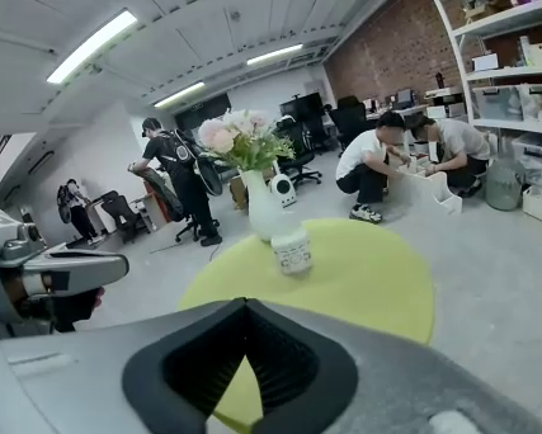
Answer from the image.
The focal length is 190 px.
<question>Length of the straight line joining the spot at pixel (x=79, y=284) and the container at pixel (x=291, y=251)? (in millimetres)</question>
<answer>318 millimetres</answer>
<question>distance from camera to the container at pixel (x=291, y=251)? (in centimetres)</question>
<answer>35.8 centimetres</answer>
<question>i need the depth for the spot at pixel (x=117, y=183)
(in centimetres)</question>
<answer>338.3 centimetres</answer>
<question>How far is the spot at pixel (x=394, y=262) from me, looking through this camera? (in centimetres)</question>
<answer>31.9 centimetres</answer>
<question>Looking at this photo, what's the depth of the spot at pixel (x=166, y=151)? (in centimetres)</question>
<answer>180.2 centimetres</answer>
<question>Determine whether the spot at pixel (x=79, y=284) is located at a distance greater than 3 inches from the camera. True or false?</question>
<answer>true</answer>
